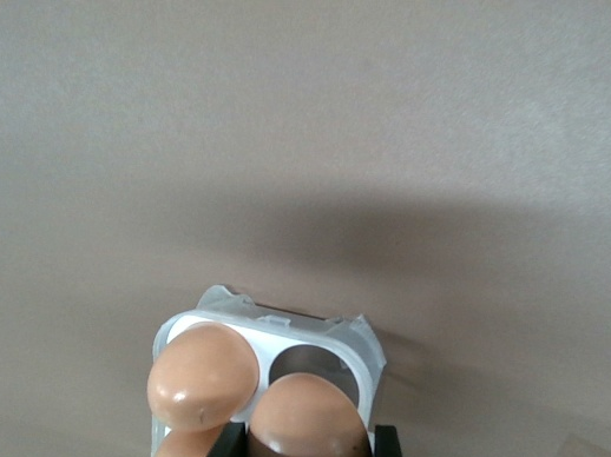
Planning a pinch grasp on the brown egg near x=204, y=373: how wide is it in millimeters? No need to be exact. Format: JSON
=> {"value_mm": 45}
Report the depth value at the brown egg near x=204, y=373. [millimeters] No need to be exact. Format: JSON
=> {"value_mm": 181}
